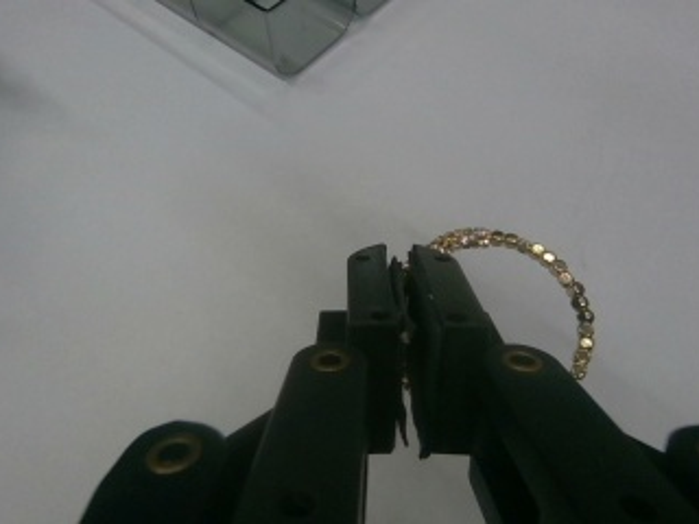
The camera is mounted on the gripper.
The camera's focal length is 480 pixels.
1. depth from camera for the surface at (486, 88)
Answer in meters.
roughly 0.245 meters
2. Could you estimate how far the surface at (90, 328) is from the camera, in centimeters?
roughly 19.2 centimeters
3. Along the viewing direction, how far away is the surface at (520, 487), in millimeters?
roughly 61 millimeters
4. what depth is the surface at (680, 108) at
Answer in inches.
roughly 9.3 inches
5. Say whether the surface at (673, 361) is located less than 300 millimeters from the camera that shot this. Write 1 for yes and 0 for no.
1
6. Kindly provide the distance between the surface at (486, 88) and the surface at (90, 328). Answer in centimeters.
roughly 21.8 centimeters
